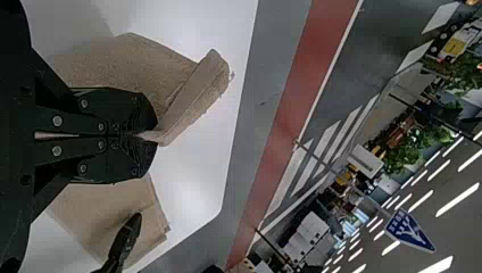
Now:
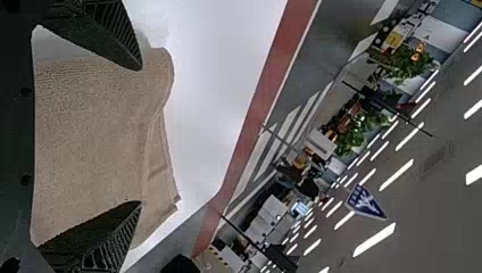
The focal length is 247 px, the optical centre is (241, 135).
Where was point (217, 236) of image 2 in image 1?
[253, 249]
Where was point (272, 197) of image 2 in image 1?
[312, 214]
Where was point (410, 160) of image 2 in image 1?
[475, 184]
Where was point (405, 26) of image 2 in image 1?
[468, 32]
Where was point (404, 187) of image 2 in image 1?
[466, 214]
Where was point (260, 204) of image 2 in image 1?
[299, 220]
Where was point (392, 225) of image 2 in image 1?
[449, 259]
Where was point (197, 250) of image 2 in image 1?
[231, 262]
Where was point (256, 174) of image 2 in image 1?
[293, 189]
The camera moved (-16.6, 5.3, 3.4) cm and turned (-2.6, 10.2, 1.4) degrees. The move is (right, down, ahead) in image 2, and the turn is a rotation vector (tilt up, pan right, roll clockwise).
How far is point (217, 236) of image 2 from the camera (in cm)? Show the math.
Same point in image 1: (253, 249)
Lens distortion: small
With the camera's turn undone = (253, 249) rotated by (2.6, -10.2, -1.4) degrees = (212, 237)
Disparity in x = 212 − 217 = -5 px, too small to triangulate
Depth by eye ≈ 708.4 cm
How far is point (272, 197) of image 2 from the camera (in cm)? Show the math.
Same point in image 1: (312, 214)
Lens distortion: small
With the camera's turn undone = (312, 214) rotated by (2.6, -10.2, -1.4) degrees = (267, 198)
Disparity in x = 267 − 272 = -5 px, too small to triangulate
Depth by eye ≈ 883.6 cm
